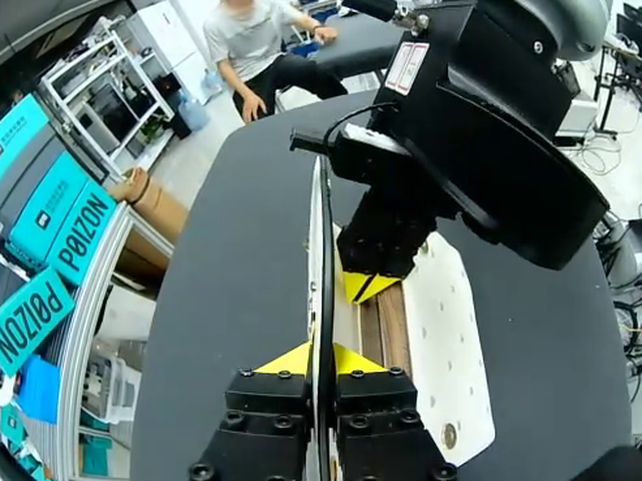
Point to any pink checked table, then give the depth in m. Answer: Not found
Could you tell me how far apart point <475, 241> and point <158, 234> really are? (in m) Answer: 1.042 metres
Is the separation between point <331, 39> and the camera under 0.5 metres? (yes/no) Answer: No
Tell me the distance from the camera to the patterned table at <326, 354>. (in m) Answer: Patterned table not visible
